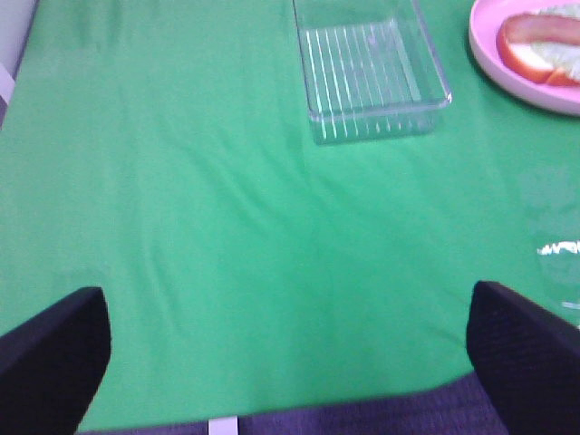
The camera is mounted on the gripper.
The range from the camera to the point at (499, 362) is 106 mm.
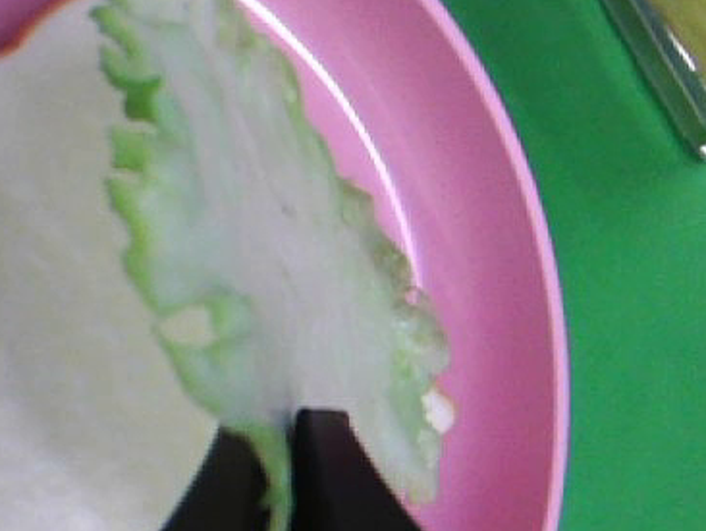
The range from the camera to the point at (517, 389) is 198 mm.
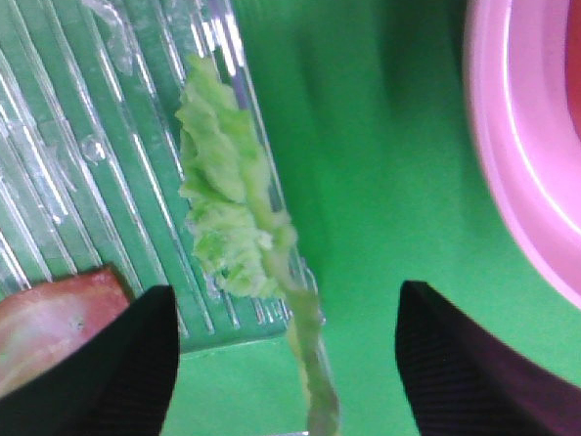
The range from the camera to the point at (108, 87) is 157 mm.
